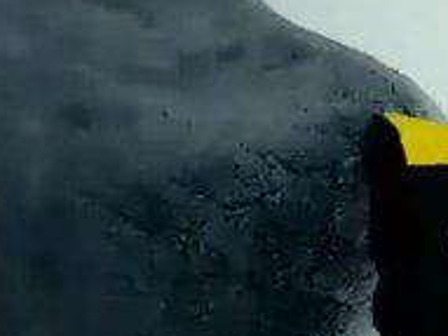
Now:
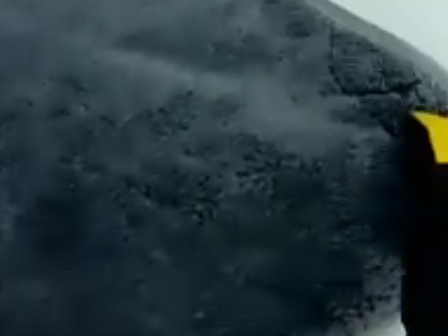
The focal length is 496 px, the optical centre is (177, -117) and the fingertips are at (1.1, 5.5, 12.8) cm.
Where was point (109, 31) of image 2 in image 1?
[109, 50]
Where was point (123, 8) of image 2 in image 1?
[124, 29]
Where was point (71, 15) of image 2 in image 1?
[73, 30]
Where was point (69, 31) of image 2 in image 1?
[70, 46]
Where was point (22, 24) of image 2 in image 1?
[24, 34]
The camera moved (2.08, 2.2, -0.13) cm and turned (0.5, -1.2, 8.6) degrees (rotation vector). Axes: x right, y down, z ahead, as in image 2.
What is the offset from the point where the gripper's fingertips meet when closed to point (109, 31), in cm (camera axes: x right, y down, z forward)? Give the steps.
Match in image 1: (109, 50)
Lens distortion: too large to triangulate
Depth ≈ 17.6 cm
Right of the camera ≈ -2.5 cm
Down from the camera ≈ 5.5 cm
Offset = (right, down, depth) − fingertips = (-2.5, 5.5, 17.6) − (1.1, 5.5, 12.8) = (-3.6, 0.0, 4.8) cm
Between the fingers? no
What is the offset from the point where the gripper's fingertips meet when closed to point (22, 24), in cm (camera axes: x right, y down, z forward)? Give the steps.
Match in image 1: (24, 34)
Lens distortion: too large to triangulate
Depth ≈ 18.6 cm
Right of the camera ≈ -6.2 cm
Down from the camera ≈ 5.6 cm
Offset = (right, down, depth) − fingertips = (-6.2, 5.6, 18.6) − (1.1, 5.5, 12.8) = (-7.3, 0.1, 5.8) cm
Between the fingers? no
